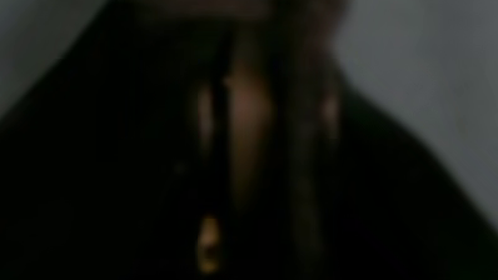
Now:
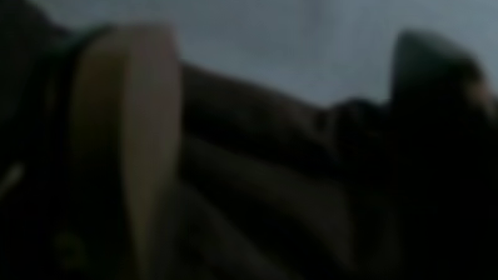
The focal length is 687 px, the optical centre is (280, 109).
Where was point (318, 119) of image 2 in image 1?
out of view
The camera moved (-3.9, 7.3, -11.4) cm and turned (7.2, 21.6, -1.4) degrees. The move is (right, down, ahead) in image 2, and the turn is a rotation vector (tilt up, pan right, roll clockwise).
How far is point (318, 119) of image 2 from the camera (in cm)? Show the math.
In image 1: out of view, so can't triangulate
Depth ≈ 26.9 cm
